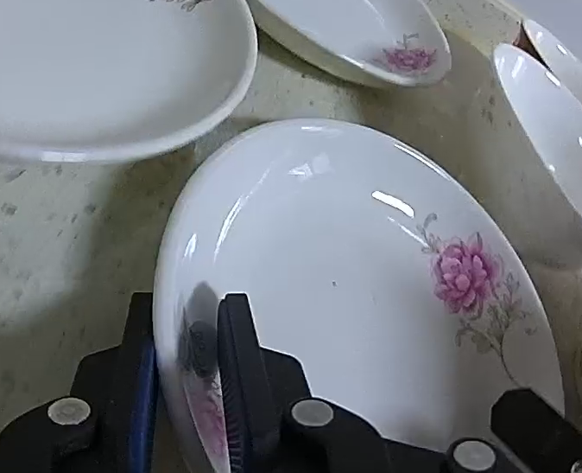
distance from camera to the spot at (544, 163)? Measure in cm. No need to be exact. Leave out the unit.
19
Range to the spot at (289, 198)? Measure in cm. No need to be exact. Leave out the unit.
16
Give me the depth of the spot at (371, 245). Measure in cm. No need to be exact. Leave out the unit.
17
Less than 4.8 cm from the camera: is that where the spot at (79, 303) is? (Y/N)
N.
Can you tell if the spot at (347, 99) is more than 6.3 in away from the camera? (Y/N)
Y.
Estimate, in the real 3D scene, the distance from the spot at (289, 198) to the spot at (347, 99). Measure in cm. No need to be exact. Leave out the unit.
8
